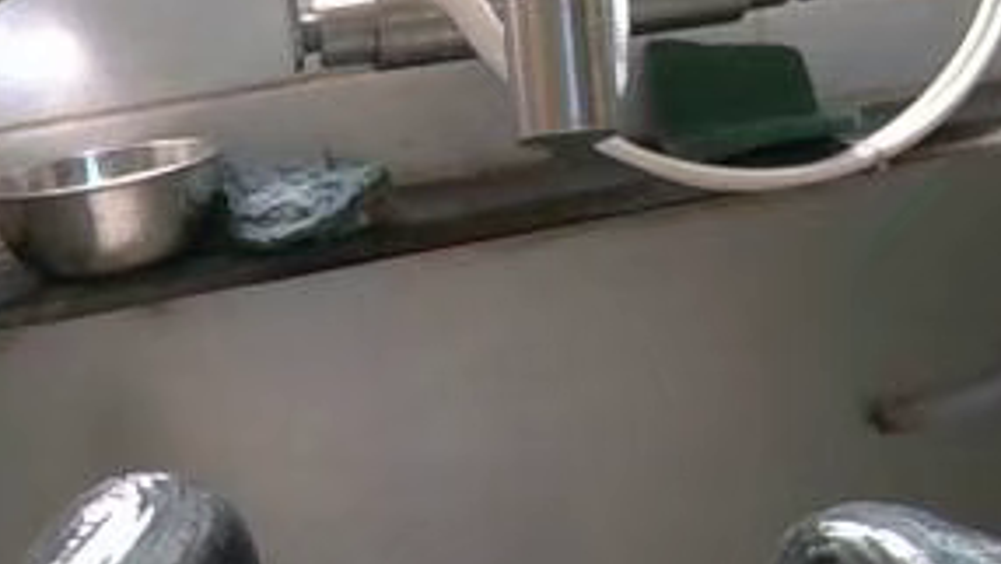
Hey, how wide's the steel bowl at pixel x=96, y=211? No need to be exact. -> 8 cm.
